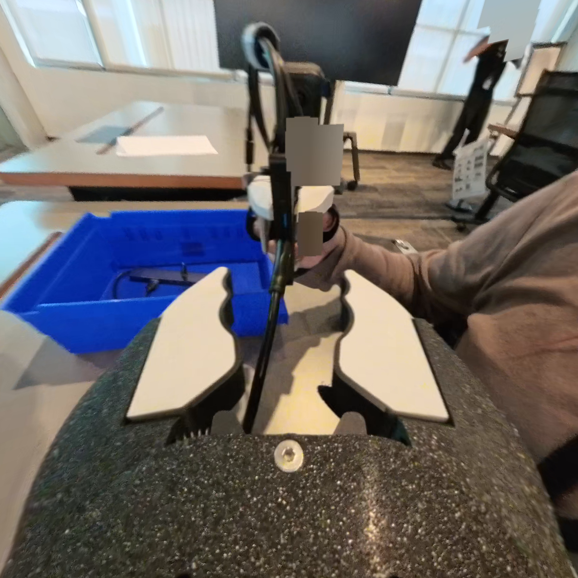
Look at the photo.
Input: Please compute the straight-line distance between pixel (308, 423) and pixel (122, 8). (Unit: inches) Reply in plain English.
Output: They're about 170.6 inches apart.
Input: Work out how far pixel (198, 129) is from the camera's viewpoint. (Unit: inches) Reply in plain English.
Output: Maybe 39.9 inches.
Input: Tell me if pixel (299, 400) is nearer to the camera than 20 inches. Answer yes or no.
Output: Yes.
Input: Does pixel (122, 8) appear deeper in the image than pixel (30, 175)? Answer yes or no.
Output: Yes.
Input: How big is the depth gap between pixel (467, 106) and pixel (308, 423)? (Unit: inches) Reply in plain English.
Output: Roughly 107.3 inches farther from the camera.
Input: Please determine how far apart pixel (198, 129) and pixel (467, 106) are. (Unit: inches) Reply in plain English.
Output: About 143.1 inches, straight-line.
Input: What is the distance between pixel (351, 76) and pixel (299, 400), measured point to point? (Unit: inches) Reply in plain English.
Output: Roughly 114.3 inches in a straight line.
